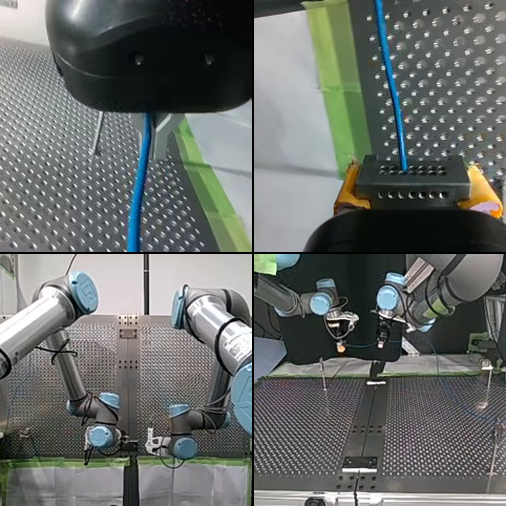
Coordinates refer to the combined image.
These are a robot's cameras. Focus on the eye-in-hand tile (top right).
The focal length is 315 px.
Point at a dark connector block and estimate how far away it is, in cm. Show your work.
Position in the image: (413, 175)
Edge pixels: (356, 181), (468, 181)
Apparent span = 468 − 356 = 112 px
Actual span ≈ 4.3 cm
Distance from the camera = focal length × actual span / apparent span = 315 × 4.3 / 112 = 12.1 cm
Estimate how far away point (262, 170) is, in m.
0.450
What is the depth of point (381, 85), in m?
0.349
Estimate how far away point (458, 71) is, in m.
0.320
